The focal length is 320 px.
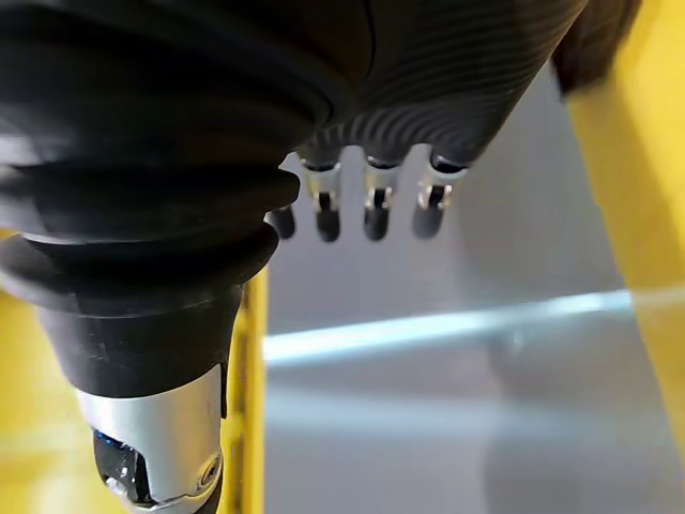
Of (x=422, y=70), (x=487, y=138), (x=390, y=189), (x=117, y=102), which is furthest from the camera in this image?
(x=390, y=189)

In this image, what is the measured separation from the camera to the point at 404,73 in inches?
2.59

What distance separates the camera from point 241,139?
5.5cm

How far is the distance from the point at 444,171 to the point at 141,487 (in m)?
0.145

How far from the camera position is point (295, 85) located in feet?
0.179

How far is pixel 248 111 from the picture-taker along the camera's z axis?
5.2 cm

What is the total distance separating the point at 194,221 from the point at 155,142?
13mm

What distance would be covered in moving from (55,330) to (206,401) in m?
0.038

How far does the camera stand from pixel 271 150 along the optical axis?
6.1 centimetres

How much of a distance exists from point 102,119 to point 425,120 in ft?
0.224

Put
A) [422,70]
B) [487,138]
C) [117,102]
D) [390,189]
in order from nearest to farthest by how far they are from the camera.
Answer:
[117,102], [422,70], [487,138], [390,189]

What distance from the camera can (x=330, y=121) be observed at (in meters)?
0.068

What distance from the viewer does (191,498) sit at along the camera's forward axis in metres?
0.092

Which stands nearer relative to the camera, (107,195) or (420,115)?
(107,195)

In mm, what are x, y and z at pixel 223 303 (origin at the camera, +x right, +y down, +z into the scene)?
(-24, 7, 71)

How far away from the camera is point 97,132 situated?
0.044 m

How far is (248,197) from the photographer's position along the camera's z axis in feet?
0.201

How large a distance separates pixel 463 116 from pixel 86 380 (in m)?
0.104

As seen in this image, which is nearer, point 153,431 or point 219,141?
point 219,141

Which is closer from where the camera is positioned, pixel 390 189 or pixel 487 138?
pixel 487 138

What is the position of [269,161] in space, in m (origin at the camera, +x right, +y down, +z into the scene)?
(-0.013, -0.021, 0.062)

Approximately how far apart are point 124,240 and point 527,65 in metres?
0.086

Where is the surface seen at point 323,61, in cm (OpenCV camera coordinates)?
(-0.2, -3.4, 5.3)
